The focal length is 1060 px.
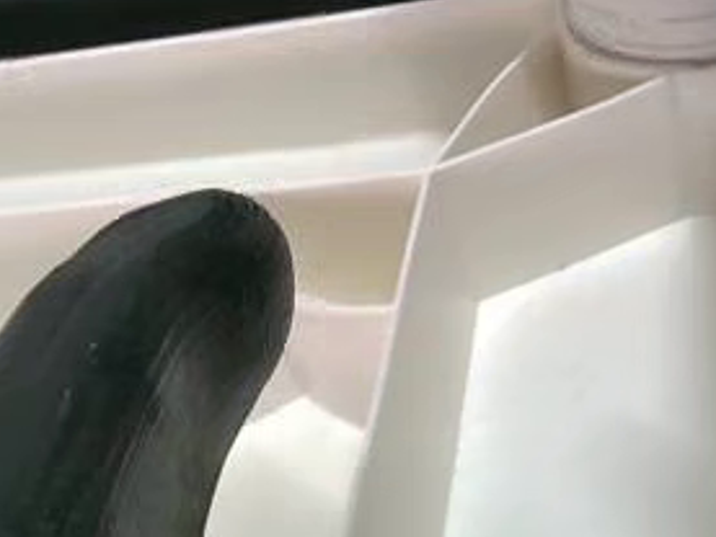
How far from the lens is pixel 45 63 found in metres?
0.244

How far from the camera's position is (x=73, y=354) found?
7.1cm

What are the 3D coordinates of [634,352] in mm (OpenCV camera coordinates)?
(47, 14, 181)

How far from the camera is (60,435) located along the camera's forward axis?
6.5 cm

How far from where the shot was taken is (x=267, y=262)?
0.327 ft

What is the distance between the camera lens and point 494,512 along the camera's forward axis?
0.169 m

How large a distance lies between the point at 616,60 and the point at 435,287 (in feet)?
0.177

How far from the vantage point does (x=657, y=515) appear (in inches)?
6.18

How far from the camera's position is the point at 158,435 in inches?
2.92

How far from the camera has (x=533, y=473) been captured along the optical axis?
0.562 ft

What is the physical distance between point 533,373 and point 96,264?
0.116 meters

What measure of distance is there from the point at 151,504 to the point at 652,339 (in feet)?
0.412

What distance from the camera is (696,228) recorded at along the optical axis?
19.3 cm

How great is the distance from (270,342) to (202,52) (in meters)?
0.143

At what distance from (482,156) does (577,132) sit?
18 millimetres

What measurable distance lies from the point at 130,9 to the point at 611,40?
0.562 feet

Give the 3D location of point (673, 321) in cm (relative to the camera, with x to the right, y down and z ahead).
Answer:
(5.5, 0.9, 18.2)

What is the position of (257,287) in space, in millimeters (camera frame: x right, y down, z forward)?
(-9, 1, 97)
